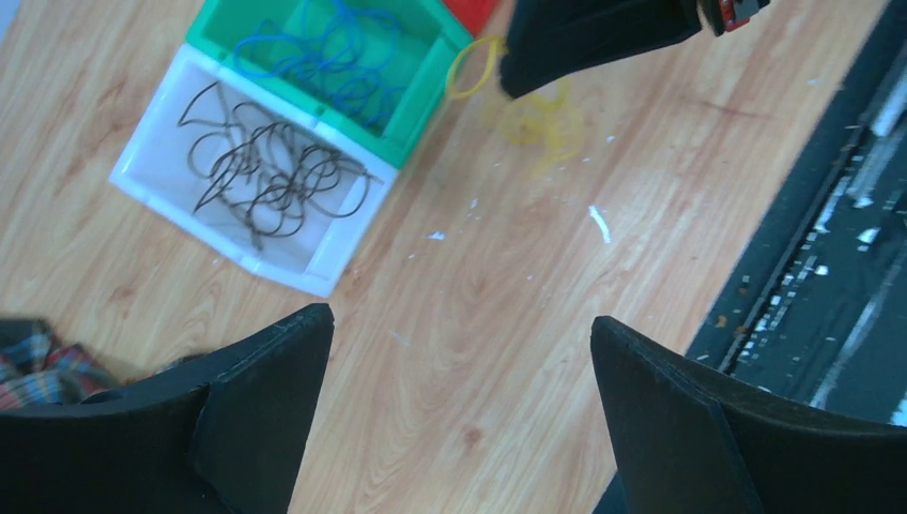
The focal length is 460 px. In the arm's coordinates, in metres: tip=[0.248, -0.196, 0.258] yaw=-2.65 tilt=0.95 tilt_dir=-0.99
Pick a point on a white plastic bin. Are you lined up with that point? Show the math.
White plastic bin: at (316, 265)
Where the gripper would land if lowered straight down: (501, 303)
Offset right in the image ≈ -0.143 m
Offset up in the image ≈ 0.028 m
Image right, in the arm's axes = (cos(yaw), sin(yaw)) = (cos(-2.65), sin(-2.65)) = (-0.882, -0.472)
Image up, in the arm's axes = (-sin(yaw), cos(yaw)) = (0.472, -0.882)
Move = offset right × image right + offset up × image up = -0.143 × (-0.882, -0.472) + 0.028 × (0.472, -0.882) = (0.139, 0.043) m
Target = tip + move = (0.248, -0.196) + (0.139, 0.043) = (0.387, -0.153) m
Length of the move = √(0.139² + 0.043²) = 0.145 m
Lined up (within 0.02 m)? 0.145 ≥ 0.02, so no
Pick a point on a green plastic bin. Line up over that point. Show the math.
Green plastic bin: at (432, 40)
Where the gripper would land if lowered straight down: (501, 303)
Offset right in the image ≈ -0.057 m
Offset up in the image ≈ 0.217 m
Image right, in the arm's axes = (cos(yaw), sin(yaw)) = (cos(-2.65), sin(-2.65)) = (-0.882, -0.472)
Image up, in the arm's axes = (-sin(yaw), cos(yaw)) = (0.472, -0.882)
Move = offset right × image right + offset up × image up = -0.057 × (-0.882, -0.472) + 0.217 × (0.472, -0.882) = (0.153, -0.164) m
Target = tip + move = (0.248, -0.196) + (0.153, -0.164) = (0.401, -0.360) m
Length of the move = √(0.153² + (-0.164)²) = 0.224 m
Lined up before the move (within 0.02 m)? 0.224 ≥ 0.02, so no
